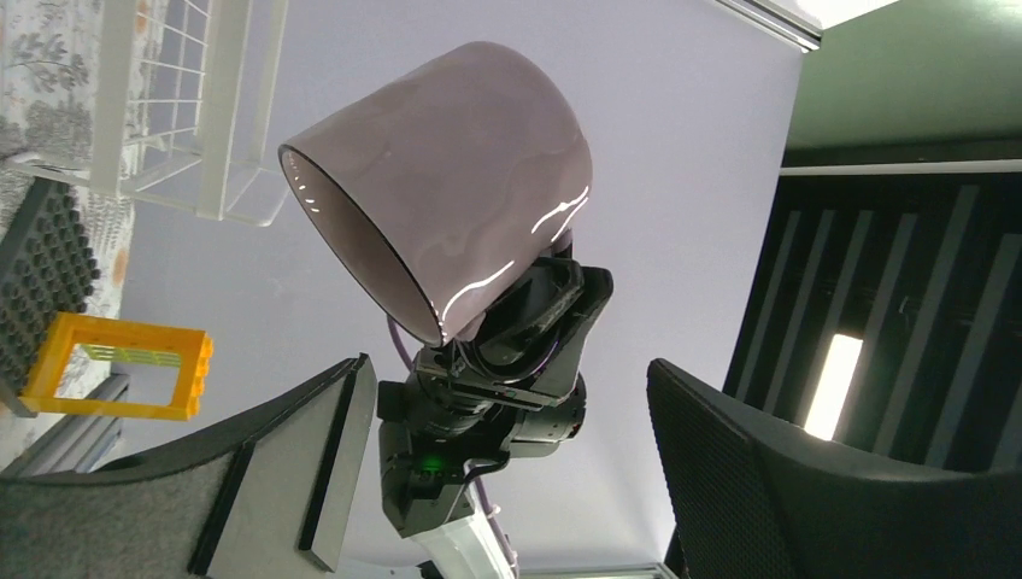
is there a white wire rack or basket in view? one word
Yes

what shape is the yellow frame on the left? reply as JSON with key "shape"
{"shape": "rectangular"}

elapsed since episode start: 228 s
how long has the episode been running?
The episode has been running for 228 s.

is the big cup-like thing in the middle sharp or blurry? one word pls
Sharp

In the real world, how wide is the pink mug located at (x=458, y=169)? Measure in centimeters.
The pink mug located at (x=458, y=169) has a width of 10.6 centimetres.

